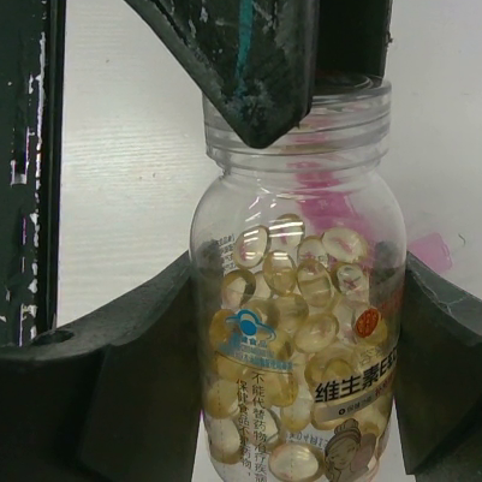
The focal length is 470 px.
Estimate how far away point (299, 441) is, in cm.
9.9
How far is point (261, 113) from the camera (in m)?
0.075
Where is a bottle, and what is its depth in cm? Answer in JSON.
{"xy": [298, 244], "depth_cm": 9.0}
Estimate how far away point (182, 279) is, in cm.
10.8
